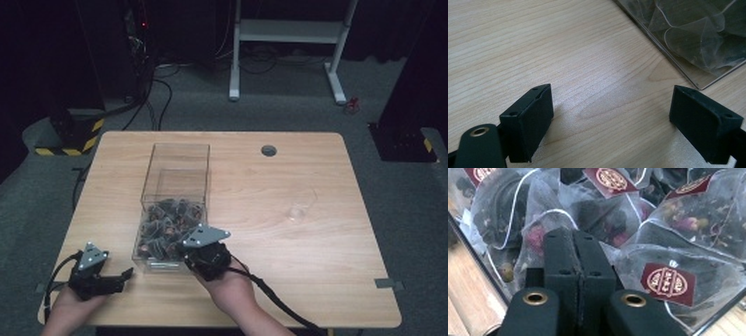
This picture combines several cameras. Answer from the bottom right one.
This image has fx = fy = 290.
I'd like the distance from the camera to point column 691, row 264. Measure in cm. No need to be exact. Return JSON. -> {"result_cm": 13}
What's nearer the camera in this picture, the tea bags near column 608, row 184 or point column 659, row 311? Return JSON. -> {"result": "point column 659, row 311"}
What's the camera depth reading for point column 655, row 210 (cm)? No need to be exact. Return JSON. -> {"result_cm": 14}
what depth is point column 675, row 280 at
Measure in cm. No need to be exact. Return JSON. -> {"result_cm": 12}
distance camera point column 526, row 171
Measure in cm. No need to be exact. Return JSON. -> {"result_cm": 14}
